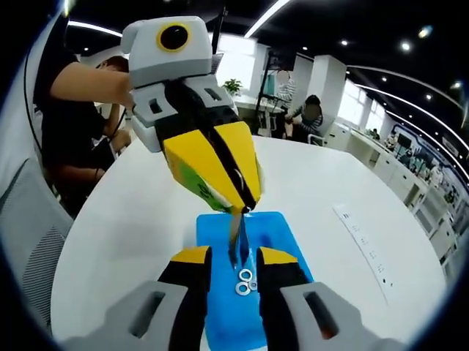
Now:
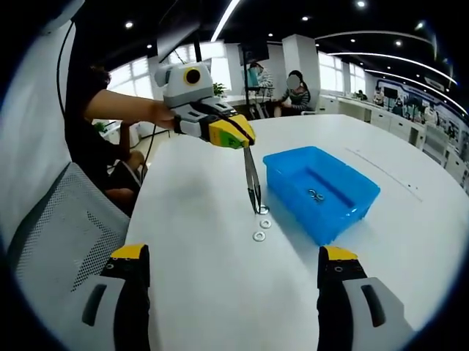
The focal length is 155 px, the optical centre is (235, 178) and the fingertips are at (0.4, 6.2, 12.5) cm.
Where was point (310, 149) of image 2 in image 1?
[276, 215]
